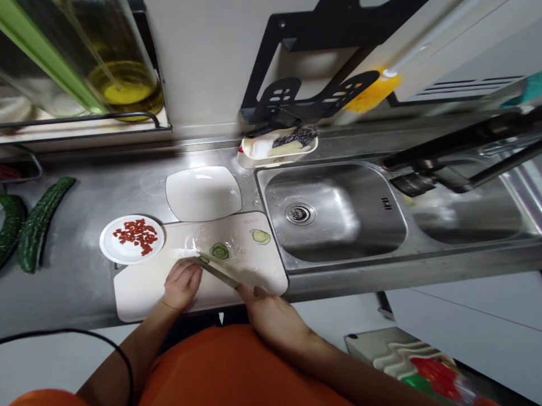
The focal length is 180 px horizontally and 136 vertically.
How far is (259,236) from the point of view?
1.502 feet

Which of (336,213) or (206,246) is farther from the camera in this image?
(336,213)

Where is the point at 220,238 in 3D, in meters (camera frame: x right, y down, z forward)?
(-0.121, 0.116, 0.425)

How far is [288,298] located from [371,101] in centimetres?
57.5

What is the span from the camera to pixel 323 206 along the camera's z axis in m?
0.764

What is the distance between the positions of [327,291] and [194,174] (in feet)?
1.661

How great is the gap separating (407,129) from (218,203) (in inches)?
23.77

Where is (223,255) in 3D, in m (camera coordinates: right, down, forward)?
(-0.110, 0.165, 0.416)

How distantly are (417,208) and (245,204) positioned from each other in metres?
0.660

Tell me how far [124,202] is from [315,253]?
0.644m

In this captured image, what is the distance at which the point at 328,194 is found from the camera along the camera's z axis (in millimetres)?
768

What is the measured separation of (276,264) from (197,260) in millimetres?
189

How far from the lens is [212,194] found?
0.416 metres

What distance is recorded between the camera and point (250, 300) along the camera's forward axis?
29.7 cm

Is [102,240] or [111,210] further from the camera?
[111,210]

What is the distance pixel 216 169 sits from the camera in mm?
425

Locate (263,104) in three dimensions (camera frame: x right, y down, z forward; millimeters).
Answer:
(-12, -211, 297)

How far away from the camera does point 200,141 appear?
0.416 metres

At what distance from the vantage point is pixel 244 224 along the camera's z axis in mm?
453

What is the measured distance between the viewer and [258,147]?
44.1cm

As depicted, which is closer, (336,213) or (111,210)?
(111,210)
